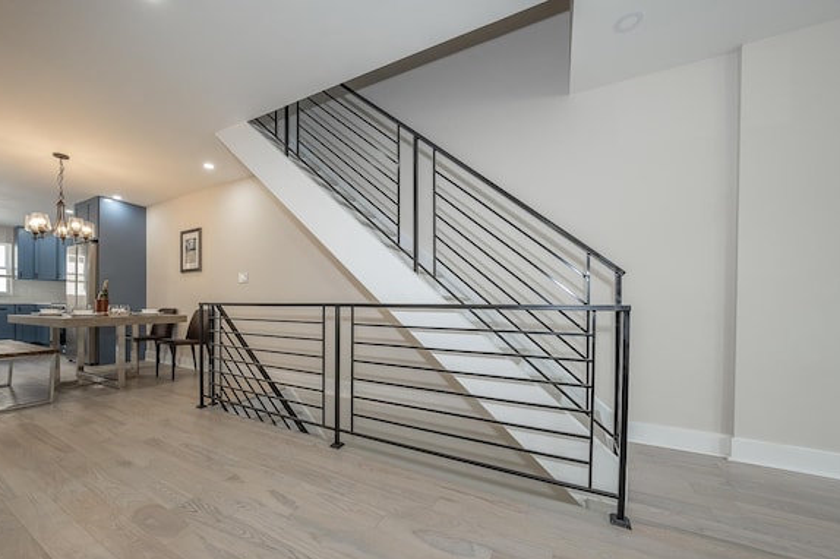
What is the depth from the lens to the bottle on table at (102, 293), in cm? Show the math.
Edge pixels: (105, 279), (105, 312)
Actual size across the view ≈ 36.8 cm
Apparent size = 312 - 279 = 33 px
Focal length ≈ 340 px
Depth = focal length × actual size / apparent size = 340 × 36.8 / 33 = 379.2 cm
